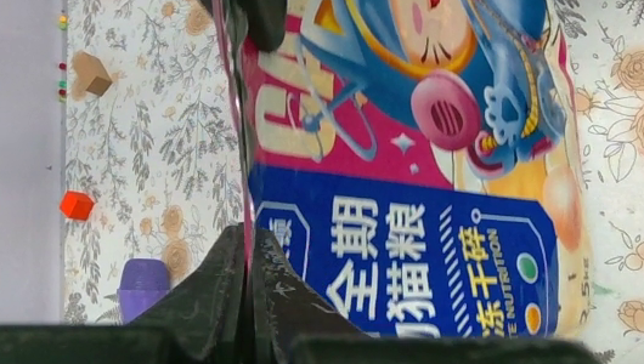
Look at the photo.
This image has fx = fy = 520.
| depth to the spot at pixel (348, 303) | 16.4 cm |
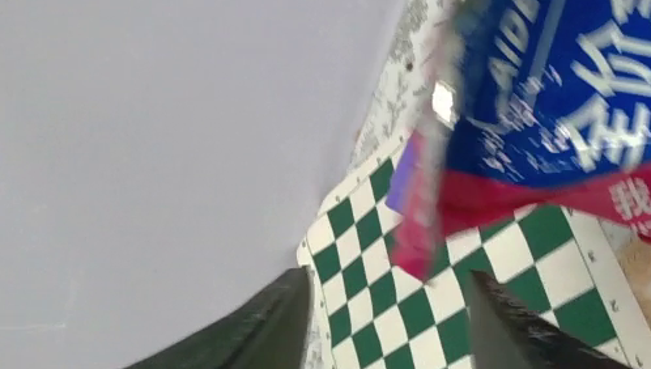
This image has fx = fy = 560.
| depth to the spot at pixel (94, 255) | 56.0 cm |
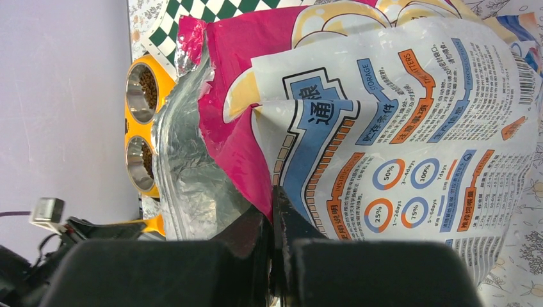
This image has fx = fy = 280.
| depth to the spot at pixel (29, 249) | 66.3 cm |
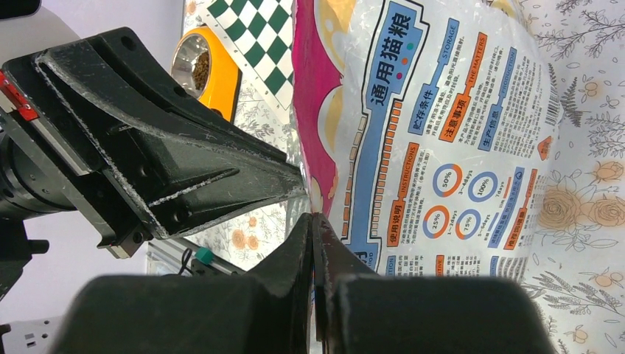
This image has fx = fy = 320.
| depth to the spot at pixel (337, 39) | 16.2 cm |
